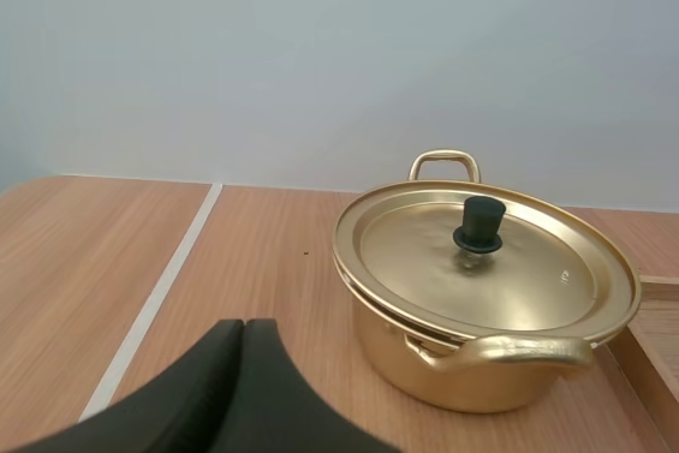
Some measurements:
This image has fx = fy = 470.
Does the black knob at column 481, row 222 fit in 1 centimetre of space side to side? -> No.
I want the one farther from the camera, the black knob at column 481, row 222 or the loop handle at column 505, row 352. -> The black knob.
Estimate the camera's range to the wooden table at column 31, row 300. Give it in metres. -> Roughly 0.352 metres.
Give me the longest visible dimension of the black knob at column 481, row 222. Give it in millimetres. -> Roughly 33 millimetres.
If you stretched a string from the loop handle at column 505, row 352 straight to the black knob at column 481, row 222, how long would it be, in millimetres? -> Roughly 93 millimetres.
